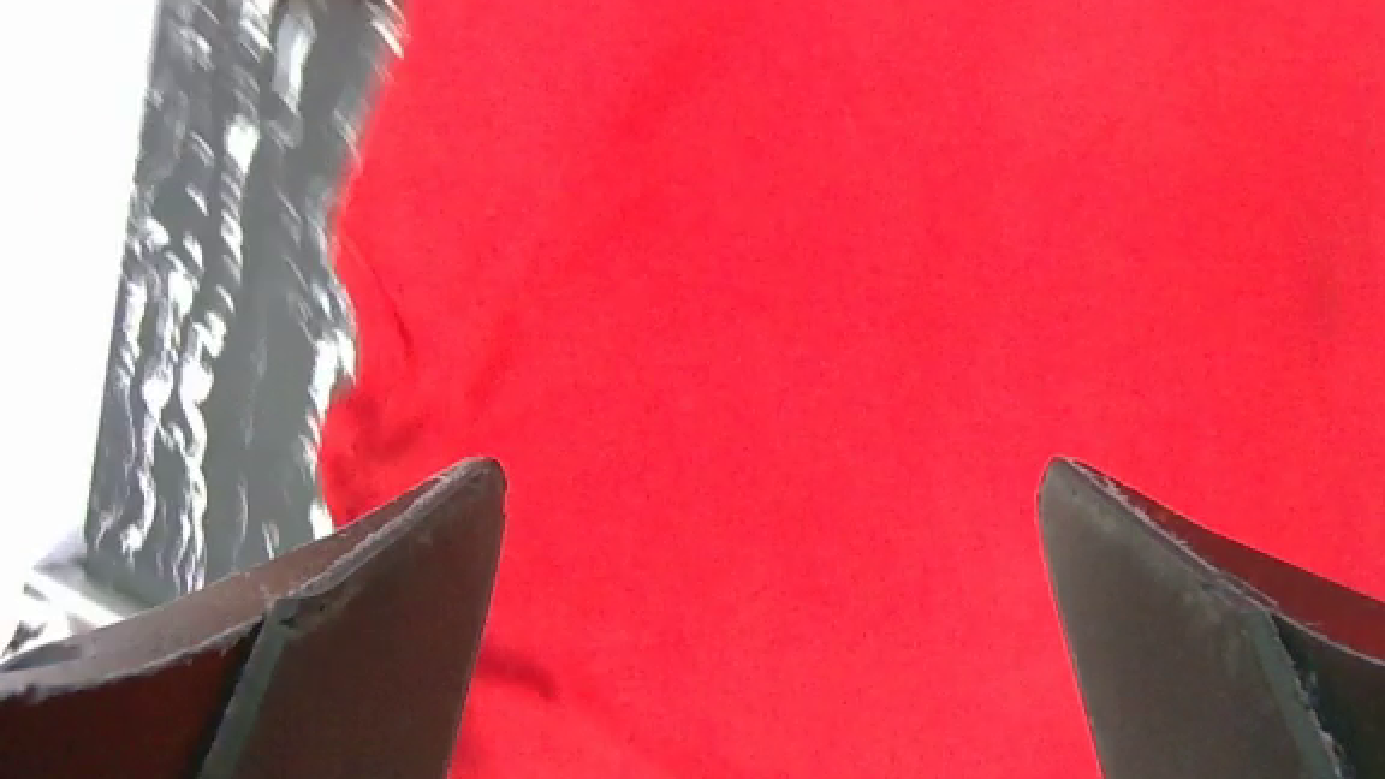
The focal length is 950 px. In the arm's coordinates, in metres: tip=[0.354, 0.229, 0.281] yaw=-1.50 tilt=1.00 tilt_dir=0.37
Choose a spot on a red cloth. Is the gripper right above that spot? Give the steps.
Red cloth: pixel (830, 176)
Going straight down, the gripper lands at: (1048, 441)
Offset right in the image: about -0.092 m
Offset up in the image: about 0.120 m
Image right, in the arm's axes = (cos(yaw), sin(yaw)) = (cos(-1.50), sin(-1.50)) = (0.071, -0.997)
Image up, in the arm's axes = (-sin(yaw), cos(yaw)) = (0.997, 0.071)
Move = offset right * image right + offset up * image up = -0.092 * (0.071, -0.997) + 0.120 * (0.997, 0.071) = (0.113, 0.100) m
Goal = tip + move = (0.354, 0.229) + (0.113, 0.100) = (0.467, 0.329) m
Length of the move = sqrt(0.113^2 + 0.100^2) = 0.151 m
Lined up (within 0.02 m)? 0.151 >= 0.02, so no
